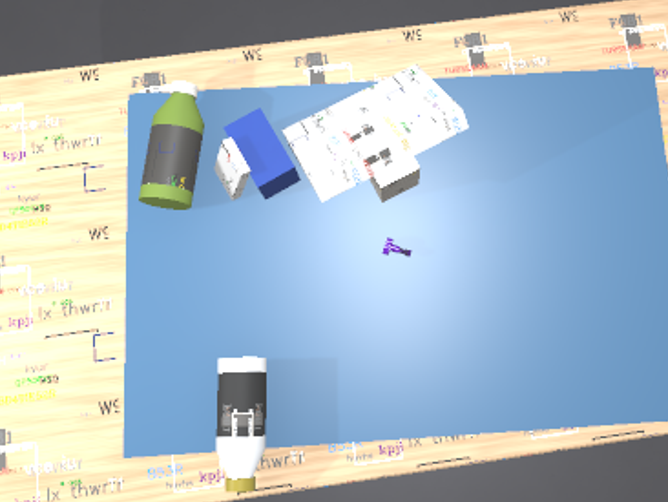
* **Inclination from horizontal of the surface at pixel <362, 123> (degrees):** 42
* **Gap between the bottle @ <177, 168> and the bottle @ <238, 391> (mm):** 172
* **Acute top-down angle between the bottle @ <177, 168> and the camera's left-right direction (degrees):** 83
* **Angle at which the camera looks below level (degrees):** 79
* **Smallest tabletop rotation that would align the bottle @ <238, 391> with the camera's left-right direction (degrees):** 89
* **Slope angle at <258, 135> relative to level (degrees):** 0
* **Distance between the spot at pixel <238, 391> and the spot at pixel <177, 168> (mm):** 249
